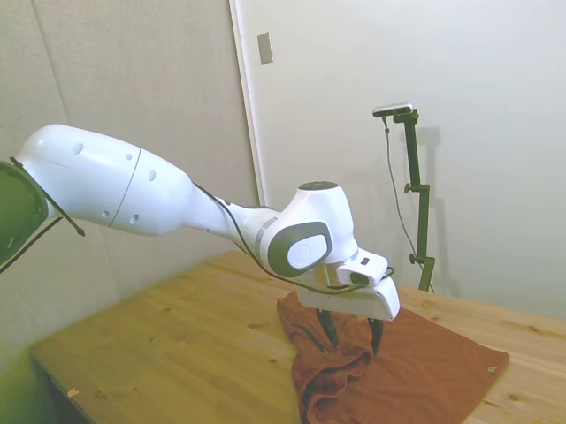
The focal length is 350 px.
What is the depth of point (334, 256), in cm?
58.8
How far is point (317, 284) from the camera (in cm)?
66.4
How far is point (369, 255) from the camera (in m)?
0.617
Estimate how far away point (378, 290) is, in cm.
58.1
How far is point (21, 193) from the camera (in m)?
0.341
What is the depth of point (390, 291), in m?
0.585
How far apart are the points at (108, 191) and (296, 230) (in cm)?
26.0
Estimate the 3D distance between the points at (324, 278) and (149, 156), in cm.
35.0
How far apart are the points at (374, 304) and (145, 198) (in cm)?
41.1
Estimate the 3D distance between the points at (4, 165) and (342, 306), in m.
0.535
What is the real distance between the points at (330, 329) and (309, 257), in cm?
23.8
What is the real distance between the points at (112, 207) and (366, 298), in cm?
42.7
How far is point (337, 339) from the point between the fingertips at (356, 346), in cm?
4.1
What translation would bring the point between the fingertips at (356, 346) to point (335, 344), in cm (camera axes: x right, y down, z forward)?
-3.9, 0.3, 1.7
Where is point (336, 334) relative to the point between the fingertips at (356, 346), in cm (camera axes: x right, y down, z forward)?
-3.8, -1.9, 1.6
